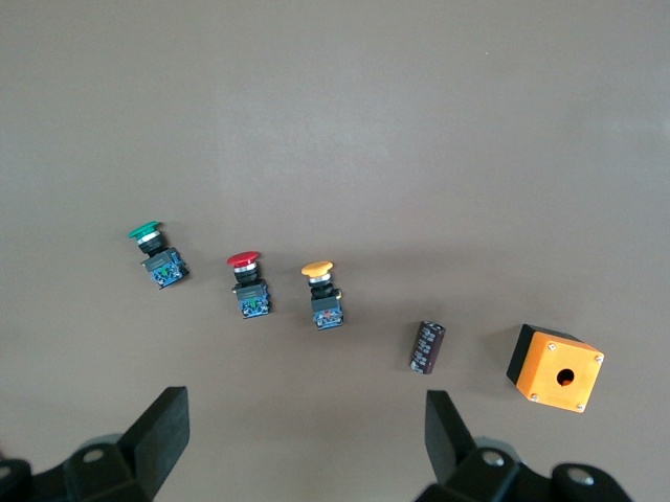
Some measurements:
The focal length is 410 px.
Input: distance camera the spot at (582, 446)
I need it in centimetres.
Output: Maybe 55.8 cm.
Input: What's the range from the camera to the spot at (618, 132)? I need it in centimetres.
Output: Roughly 49.2 cm.
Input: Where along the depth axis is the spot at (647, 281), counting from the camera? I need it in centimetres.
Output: It's about 52.1 cm away.
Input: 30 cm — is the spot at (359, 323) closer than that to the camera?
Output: No
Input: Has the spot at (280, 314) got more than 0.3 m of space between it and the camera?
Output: Yes
